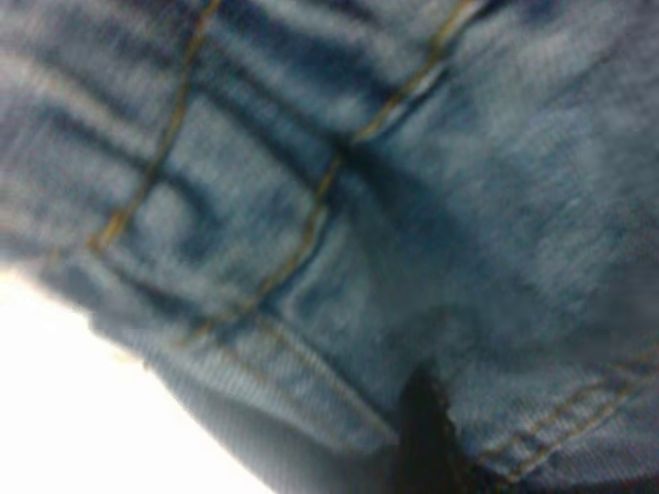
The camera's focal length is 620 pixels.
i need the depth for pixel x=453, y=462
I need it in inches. 3.7in
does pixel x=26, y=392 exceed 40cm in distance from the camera nope
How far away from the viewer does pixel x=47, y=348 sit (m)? 0.165m
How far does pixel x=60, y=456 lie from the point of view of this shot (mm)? 177mm
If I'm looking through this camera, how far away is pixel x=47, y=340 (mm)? 164mm
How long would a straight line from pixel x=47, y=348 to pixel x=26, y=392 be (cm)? 1.7cm
